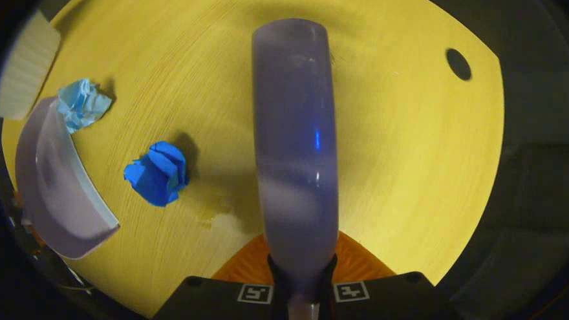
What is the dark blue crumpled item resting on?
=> It is resting on the yellow tabletop.
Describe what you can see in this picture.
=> A gripper holds a long, smooth, purplish-grey object over a yellow table. Two crumpled blue pieces, one dark and one light, lie on the left side near a pale lilac dish-like object. The area around the table is mostly dark.
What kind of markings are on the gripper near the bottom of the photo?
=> Square black-and-white marker patterns
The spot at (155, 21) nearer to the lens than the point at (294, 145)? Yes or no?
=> no
